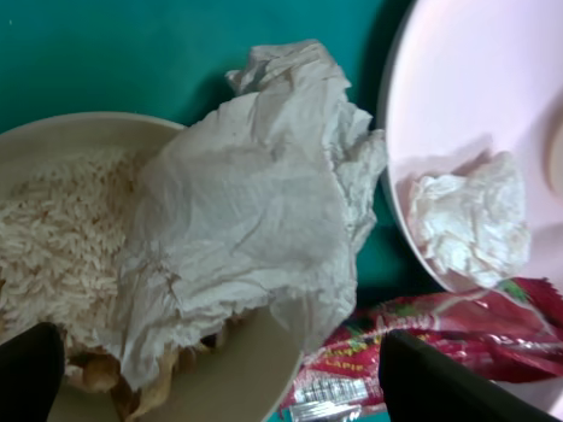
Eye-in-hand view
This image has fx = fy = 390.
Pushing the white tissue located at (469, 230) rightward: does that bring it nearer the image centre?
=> No
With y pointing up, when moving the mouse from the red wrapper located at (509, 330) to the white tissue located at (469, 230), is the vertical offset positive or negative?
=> Positive
